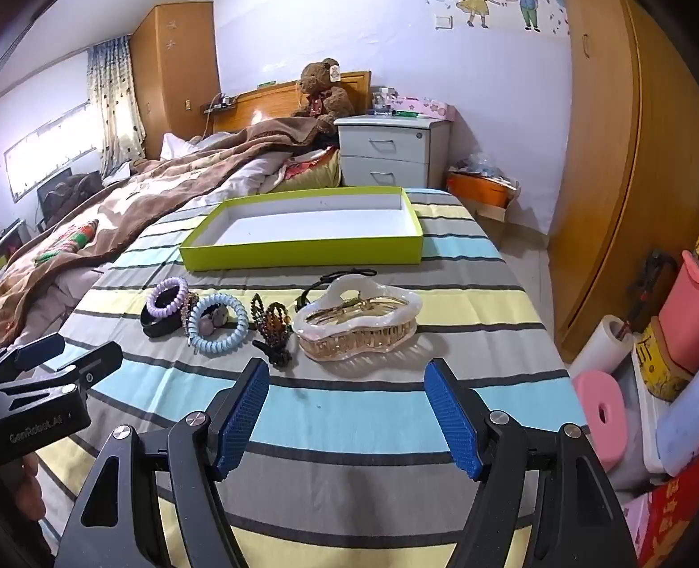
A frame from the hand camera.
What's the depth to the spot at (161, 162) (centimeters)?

The depth is 147.3 centimeters.

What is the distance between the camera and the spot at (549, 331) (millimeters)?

Maybe 800 millimeters.

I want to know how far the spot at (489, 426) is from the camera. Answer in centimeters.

Roughly 6.7 centimeters.

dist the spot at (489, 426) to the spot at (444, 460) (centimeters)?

Just about 9.0 centimeters.

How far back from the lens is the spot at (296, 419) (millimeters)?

Roughly 159 millimeters.

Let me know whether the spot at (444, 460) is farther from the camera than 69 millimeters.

yes

